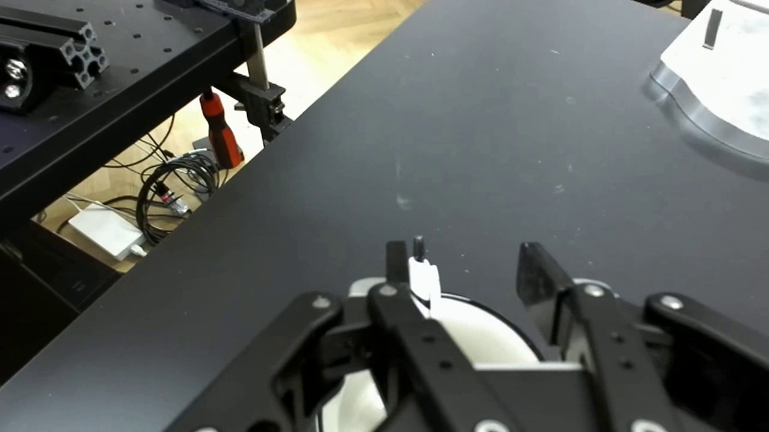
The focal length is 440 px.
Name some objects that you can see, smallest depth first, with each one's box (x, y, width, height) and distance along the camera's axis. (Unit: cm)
1. white plate: [321, 295, 218, 137]; 18.7 cm
2. black aluminum profile: [0, 6, 109, 83]; 27.7 cm
3. black metal clamp: [166, 0, 129, 143]; 38.7 cm
4. white power adapter: [69, 203, 76, 57]; 108.7 cm
5. black cable: [135, 152, 84, 93]; 118.0 cm

